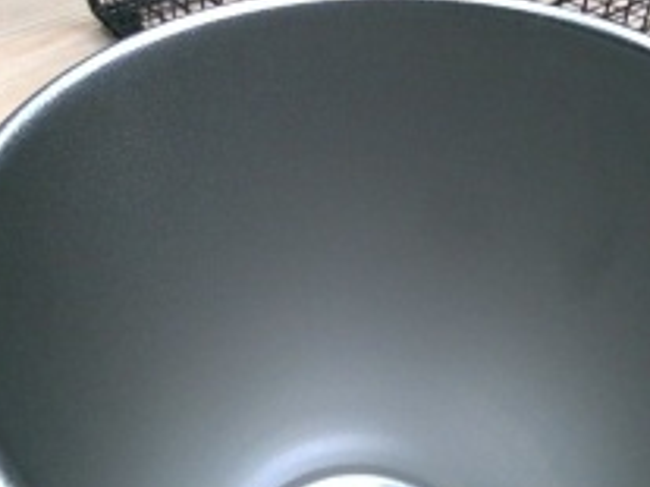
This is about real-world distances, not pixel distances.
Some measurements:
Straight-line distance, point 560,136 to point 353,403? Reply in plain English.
The distance is about 61 millimeters.
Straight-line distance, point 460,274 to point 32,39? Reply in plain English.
The distance is about 285 millimeters.
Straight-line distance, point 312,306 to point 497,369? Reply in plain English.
The distance is about 30 millimeters.
